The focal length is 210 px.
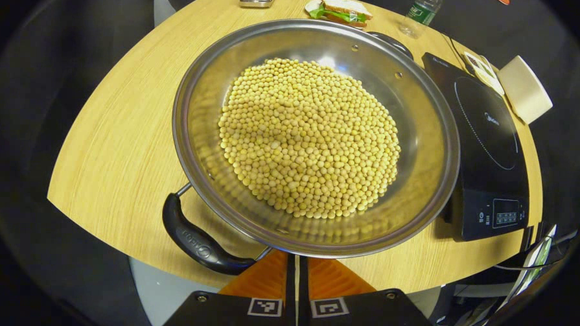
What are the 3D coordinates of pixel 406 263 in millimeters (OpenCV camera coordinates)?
(109, 110, 152)

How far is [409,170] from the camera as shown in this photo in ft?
0.548

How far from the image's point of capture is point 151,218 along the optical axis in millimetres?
139

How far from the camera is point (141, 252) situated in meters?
0.125

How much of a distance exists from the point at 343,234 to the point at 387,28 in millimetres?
476

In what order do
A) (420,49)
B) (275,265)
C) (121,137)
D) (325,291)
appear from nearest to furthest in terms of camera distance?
(325,291)
(275,265)
(121,137)
(420,49)

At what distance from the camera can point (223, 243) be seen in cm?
14.4

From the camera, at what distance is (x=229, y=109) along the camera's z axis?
17.3 centimetres

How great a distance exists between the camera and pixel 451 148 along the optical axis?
145 mm

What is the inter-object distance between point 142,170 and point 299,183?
140 mm

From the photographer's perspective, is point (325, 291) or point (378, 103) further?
point (378, 103)

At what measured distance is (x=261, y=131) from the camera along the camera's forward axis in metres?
0.170

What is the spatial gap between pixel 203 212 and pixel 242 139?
0.244 ft

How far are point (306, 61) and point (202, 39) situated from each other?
0.567 feet

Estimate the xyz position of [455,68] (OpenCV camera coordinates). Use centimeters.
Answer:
(29.1, -17.9, 23.6)

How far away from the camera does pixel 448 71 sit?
0.735ft

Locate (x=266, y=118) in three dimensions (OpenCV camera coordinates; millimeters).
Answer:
(-20, -44, 175)

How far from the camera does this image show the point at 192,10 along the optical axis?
0.282 m

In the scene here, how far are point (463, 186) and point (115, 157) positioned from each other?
345mm

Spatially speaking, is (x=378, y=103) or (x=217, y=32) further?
(x=217, y=32)

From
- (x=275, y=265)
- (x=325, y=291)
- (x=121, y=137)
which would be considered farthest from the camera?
(x=121, y=137)

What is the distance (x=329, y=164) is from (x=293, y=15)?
336 mm

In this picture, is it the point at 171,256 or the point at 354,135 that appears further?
the point at 354,135
